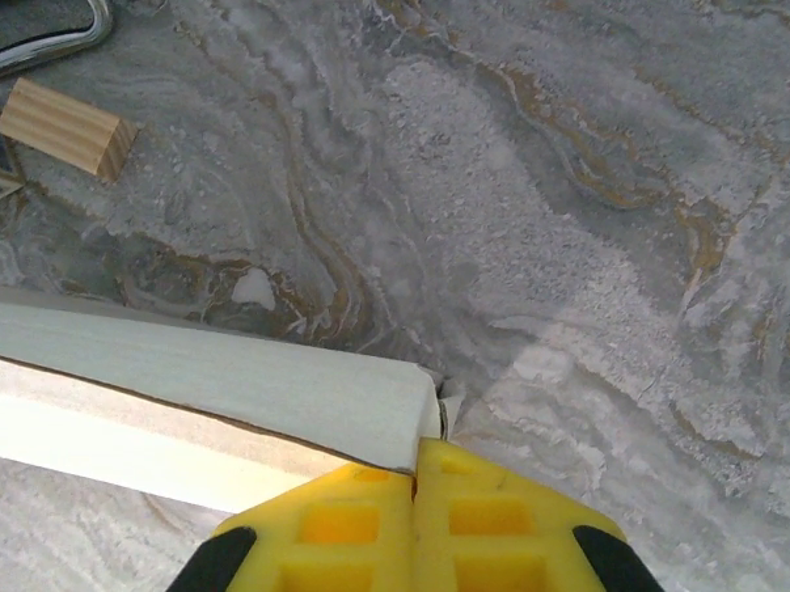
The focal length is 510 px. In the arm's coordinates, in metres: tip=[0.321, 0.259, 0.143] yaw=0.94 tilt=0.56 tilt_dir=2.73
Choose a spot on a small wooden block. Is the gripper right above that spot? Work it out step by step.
Small wooden block: at (66, 126)
Spot straight below the gripper: (453, 390)
Error right in the picture ≈ -0.179 m
Error up in the picture ≈ 0.126 m
Picture right, in the arm's axes = (cos(yaw), sin(yaw)) = (cos(0.94), sin(0.94)) = (0.590, 0.808)
Picture up, in the arm's axes = (-sin(yaw), cos(yaw)) = (-0.808, 0.590)
Move = error right · picture right + error up · picture up = -0.179 · (0.590, 0.808) + 0.126 · (-0.808, 0.590) = (-0.207, -0.070) m
Goal = tip + move = (0.321, 0.259) + (-0.207, -0.070) = (0.114, 0.189) m
Length of the move = √((-0.207)² + (-0.070)²) = 0.219 m
Lined up (within 0.02 m)? 0.219 ≥ 0.02, so no
